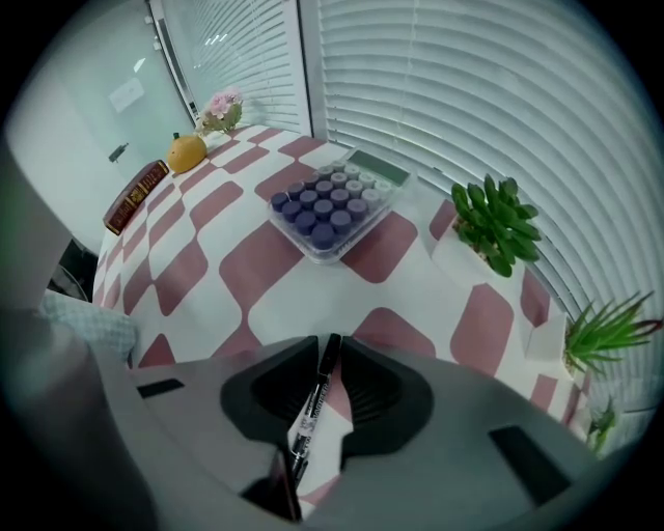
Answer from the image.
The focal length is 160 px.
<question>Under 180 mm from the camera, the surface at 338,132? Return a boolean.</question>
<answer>False</answer>
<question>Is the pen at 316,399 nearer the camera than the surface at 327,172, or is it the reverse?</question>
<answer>The pen at 316,399.</answer>
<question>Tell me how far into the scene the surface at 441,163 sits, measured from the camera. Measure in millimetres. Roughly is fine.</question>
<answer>167 mm.</answer>
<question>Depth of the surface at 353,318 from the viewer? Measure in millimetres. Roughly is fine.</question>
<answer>111 mm.</answer>
